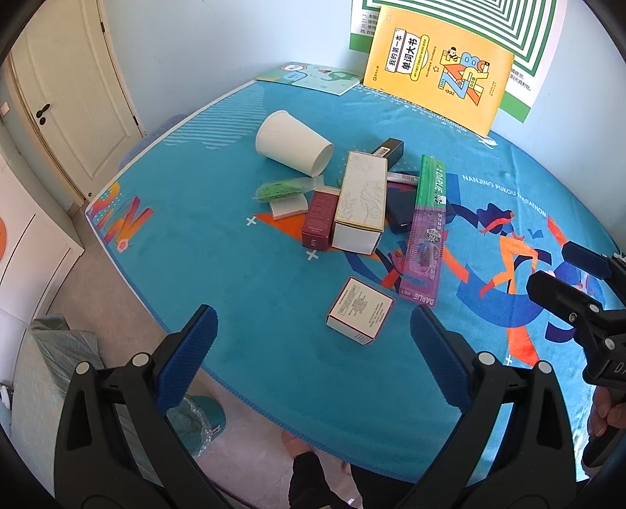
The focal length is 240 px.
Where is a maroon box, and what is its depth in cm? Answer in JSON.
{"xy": [319, 221], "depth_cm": 24.3}
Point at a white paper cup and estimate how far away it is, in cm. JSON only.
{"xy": [291, 143], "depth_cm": 27.8}
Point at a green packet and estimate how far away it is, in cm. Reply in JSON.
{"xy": [279, 189], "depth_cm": 26.5}
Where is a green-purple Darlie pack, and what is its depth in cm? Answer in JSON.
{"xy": [425, 230], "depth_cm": 24.7}
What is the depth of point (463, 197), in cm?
30.6
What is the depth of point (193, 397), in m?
0.67
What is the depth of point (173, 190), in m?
0.31
